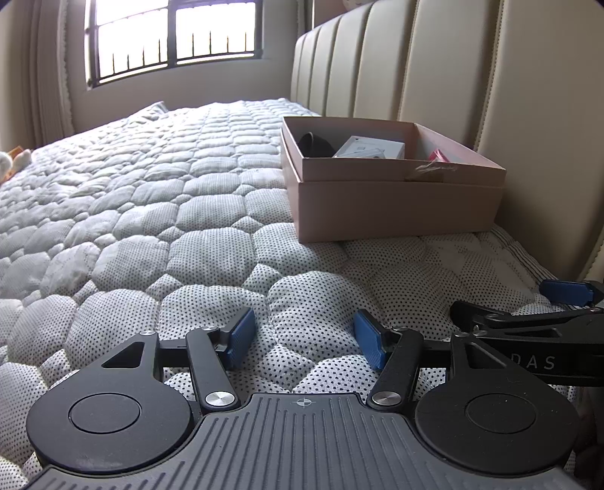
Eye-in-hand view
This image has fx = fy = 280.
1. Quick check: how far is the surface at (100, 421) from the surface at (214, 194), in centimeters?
about 28.4 centimeters
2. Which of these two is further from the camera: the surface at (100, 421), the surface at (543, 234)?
the surface at (543, 234)
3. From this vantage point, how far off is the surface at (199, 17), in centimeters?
about 144.4 centimeters
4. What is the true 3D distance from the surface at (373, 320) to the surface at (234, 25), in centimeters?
about 227.9 centimeters
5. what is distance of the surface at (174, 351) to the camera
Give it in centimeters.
about 8.6 centimeters
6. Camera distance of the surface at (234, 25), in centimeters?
about 155.4 centimeters
